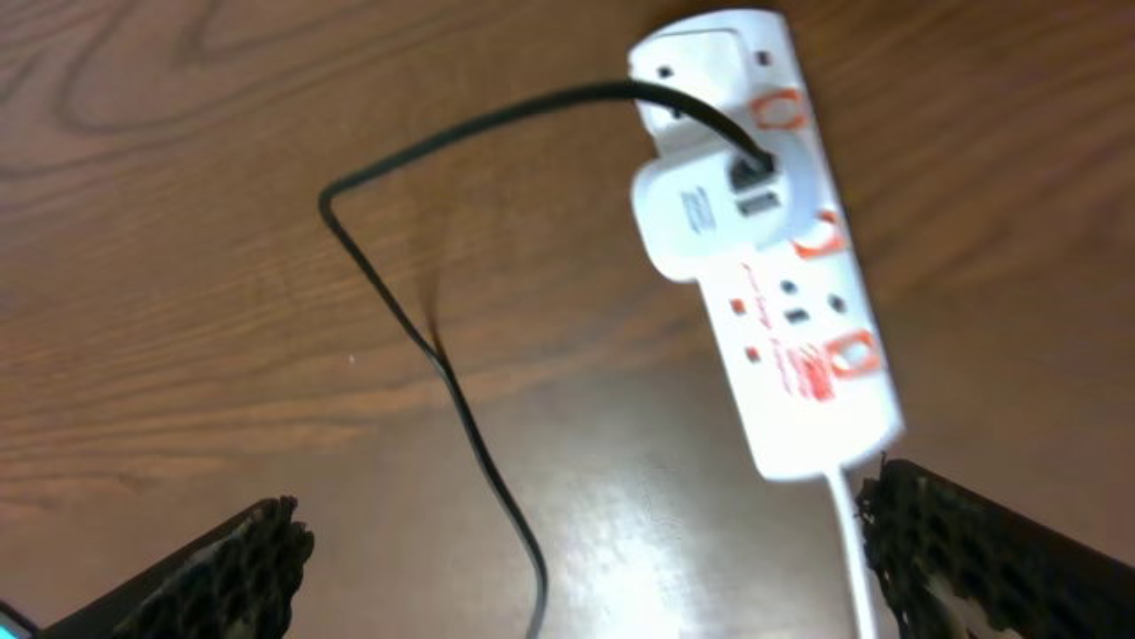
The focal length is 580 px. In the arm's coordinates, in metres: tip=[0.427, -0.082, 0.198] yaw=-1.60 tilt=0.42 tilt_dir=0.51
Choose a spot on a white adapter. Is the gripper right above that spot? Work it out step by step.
White adapter: at (708, 212)
Going straight down, the gripper lands at: (652, 359)
Gap right in the picture ≈ 0.025 m
Gap up in the picture ≈ 0.066 m
Picture right, in the arm's axes = (cos(yaw), sin(yaw)) = (cos(-1.60), sin(-1.60)) = (-0.029, -1.000)
Picture up, in the arm's axes = (-sin(yaw), cos(yaw)) = (1.000, -0.029)
Move = gap right × picture right + gap up × picture up = 0.025 × (-0.029, -1.000) + 0.066 × (1.000, -0.029) = (0.065, -0.027) m
Target = tip + move = (0.427, -0.082) + (0.065, -0.027) = (0.492, -0.109) m
Distance to move = √(0.065² + (-0.027)²) = 0.070 m
Lined up (within 0.02 m)? 0.070 ≥ 0.02, so no
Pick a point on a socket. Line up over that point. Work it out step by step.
Socket: at (790, 267)
Going straight down, the gripper lands at: (652, 359)
Gap right in the picture ≈ 0.060 m
Gap up in the picture ≈ 0.046 m
Picture right, in the arm's axes = (cos(yaw), sin(yaw)) = (cos(-1.60), sin(-1.60)) = (-0.029, -1.000)
Picture up, in the arm's axes = (-sin(yaw), cos(yaw)) = (1.000, -0.029)
Move = gap right × picture right + gap up × picture up = 0.060 × (-0.029, -1.000) + 0.046 × (1.000, -0.029) = (0.044, -0.061) m
Target = tip + move = (0.427, -0.082) + (0.044, -0.061) = (0.471, -0.143) m
Distance to move = √(0.044² + (-0.061)²) = 0.075 m
Lined up before the move (within 0.02 m)? 0.075 ≥ 0.02, so no
